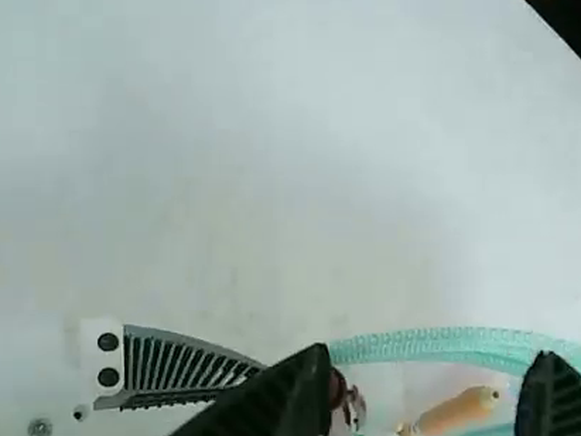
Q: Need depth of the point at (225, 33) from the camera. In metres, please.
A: Around 0.420 m.
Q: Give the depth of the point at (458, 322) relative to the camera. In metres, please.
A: That's 0.361 m.
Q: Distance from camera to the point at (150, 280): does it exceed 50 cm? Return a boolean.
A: false
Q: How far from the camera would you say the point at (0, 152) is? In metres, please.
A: Close to 0.370 m.
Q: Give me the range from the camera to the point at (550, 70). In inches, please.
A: The depth is 17.4 in.
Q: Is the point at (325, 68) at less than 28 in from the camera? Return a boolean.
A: true
